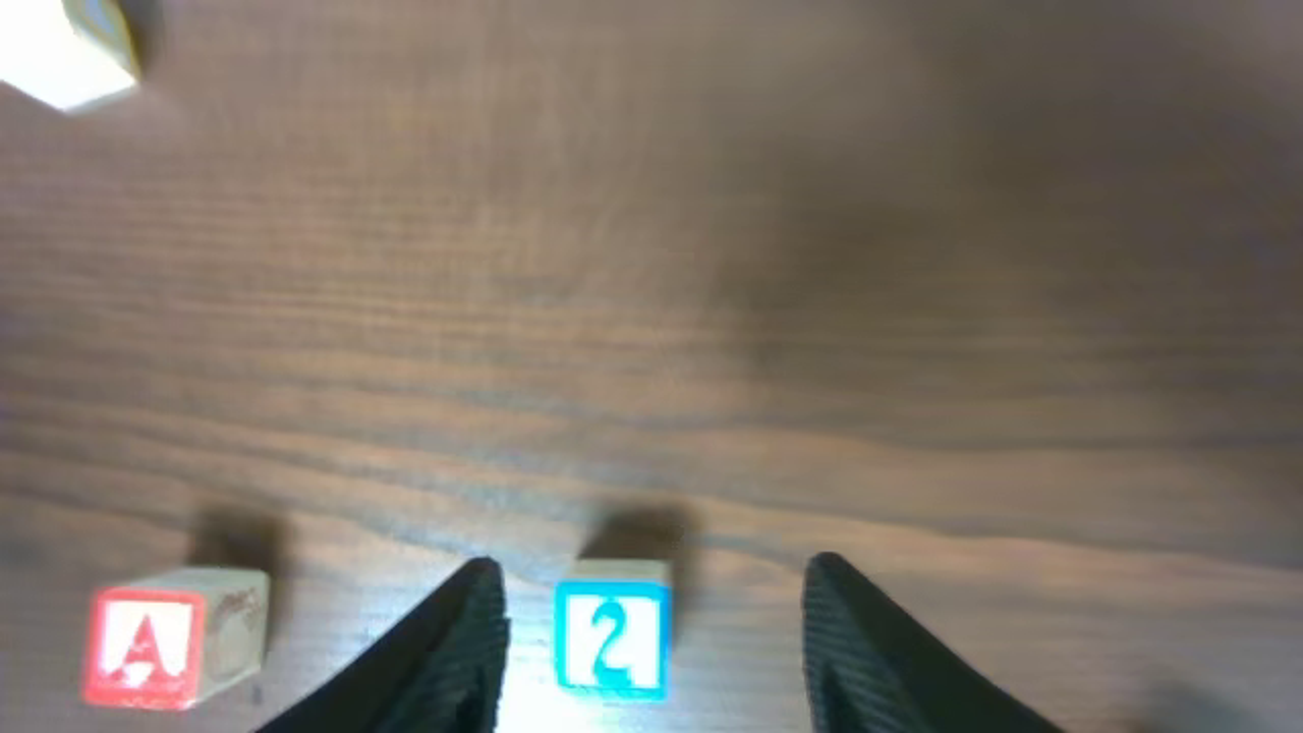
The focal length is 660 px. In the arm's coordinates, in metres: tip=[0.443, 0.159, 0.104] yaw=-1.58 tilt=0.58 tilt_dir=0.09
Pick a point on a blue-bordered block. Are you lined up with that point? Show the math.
Blue-bordered block: pixel (613, 597)
Where the gripper would land: (669, 530)
Gap right in the picture: about -0.014 m
Gap up in the picture: about -0.014 m
Picture right, in the arm's axes = (cos(yaw), sin(yaw)) = (cos(-1.58), sin(-1.58)) = (-0.009, -1.000)
Picture up, in the arm's axes = (-sin(yaw), cos(yaw)) = (1.000, -0.009)
Move = gap right * picture right + gap up * picture up = -0.014 * (-0.009, -1.000) + (-0.014) * (1.000, -0.009) = (-0.014, 0.014) m
New position = tip + move = (0.443, 0.159) + (-0.014, 0.014) = (0.429, 0.173) m
Length of the move = sqrt((-0.014)^2 + 0.014^2) = 0.01980 m
Lined up (within 0.02 m)? 0.01980 < 0.02, so yes
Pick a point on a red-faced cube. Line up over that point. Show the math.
Red-faced cube: pixel (178, 622)
Where the gripper would land: (669, 530)
Gap right in the picture: about -0.135 m
Gap up in the picture: about -0.024 m
Picture right, in the arm's axes = (cos(yaw), sin(yaw)) = (cos(-1.58), sin(-1.58)) = (-0.009, -1.000)
Picture up, in the arm's axes = (-sin(yaw), cos(yaw)) = (1.000, -0.009)
Move = gap right * picture right + gap up * picture up = -0.135 * (-0.009, -1.000) + (-0.024) * (1.000, -0.009) = (-0.023, 0.135) m
New position = tip + move = (0.443, 0.159) + (-0.023, 0.135) = (0.420, 0.294) m
Length of the move = sqrt((-0.023)^2 + 0.135^2) = 0.137 m
Lined up before the move (within 0.02 m)? 0.137 >= 0.02, so no
